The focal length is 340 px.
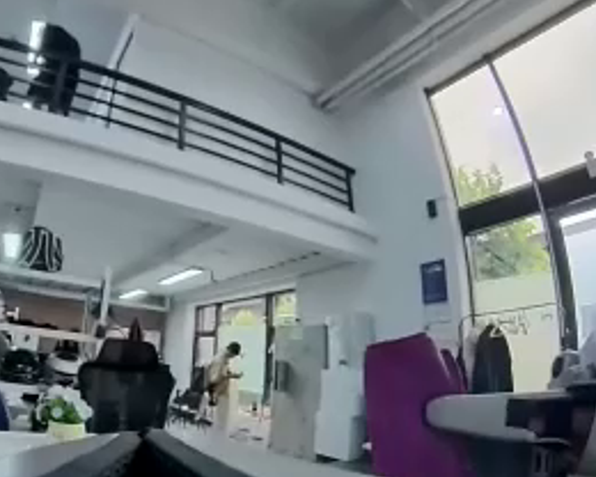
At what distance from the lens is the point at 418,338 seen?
29.7cm

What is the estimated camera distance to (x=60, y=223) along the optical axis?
3.369m

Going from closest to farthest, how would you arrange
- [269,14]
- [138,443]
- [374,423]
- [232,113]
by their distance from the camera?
1. [138,443]
2. [374,423]
3. [232,113]
4. [269,14]

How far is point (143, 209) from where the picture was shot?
11.172ft

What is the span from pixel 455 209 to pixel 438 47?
2153 mm

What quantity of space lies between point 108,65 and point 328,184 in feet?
11.776

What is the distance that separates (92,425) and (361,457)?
3.196m

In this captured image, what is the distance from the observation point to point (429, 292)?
3961mm

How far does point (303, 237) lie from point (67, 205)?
2516 millimetres

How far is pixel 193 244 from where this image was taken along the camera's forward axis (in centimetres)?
403.4

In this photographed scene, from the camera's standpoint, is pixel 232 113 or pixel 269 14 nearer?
pixel 232 113

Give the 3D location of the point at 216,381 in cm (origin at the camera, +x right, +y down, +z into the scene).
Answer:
(-99.0, 194.7, 443.6)

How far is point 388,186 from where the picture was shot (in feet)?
15.168

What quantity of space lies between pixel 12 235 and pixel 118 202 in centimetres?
130.9

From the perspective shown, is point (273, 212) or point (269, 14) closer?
point (273, 212)

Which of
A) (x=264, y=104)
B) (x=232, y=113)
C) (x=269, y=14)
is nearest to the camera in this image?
(x=232, y=113)

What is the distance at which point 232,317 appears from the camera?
5.662 m

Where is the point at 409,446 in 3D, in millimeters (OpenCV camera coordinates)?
(100, 160, 272)

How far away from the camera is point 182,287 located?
5.427 m

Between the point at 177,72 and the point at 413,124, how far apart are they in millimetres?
2951

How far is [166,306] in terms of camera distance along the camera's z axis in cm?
546.1

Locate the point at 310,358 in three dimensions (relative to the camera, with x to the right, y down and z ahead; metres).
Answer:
(0.210, 1.475, 4.365)

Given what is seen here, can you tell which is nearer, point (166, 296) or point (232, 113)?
point (232, 113)
